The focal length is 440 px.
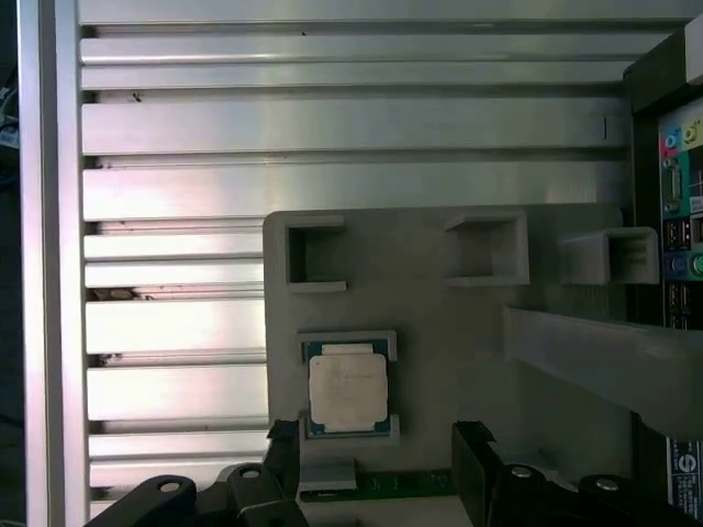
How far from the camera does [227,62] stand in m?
0.259

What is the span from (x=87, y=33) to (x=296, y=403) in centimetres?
25.3

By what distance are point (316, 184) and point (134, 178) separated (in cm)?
10.8

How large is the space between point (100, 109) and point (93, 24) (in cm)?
5.1

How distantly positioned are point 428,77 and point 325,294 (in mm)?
145

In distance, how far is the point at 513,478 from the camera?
4.28 inches

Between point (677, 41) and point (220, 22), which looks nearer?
point (677, 41)

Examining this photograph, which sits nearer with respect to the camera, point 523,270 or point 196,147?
point 523,270

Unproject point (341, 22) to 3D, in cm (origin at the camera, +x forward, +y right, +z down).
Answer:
(26.1, -0.6, -14.9)

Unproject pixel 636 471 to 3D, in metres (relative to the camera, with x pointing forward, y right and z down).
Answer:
(0.254, 0.169, 0.120)

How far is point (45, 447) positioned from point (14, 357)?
1.022m

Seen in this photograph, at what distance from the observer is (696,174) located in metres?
0.221

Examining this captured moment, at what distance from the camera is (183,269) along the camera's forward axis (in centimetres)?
25.8

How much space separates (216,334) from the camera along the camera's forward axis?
25.7cm

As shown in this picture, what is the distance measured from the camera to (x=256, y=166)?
0.847ft

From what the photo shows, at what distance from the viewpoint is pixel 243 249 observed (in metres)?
0.258

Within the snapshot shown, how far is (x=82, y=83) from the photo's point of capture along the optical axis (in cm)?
25.6

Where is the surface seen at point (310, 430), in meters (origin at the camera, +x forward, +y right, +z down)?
(0.240, -0.023, 0.090)

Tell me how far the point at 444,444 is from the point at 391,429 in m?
0.037

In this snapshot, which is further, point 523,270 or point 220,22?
point 220,22

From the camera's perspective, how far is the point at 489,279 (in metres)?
0.218
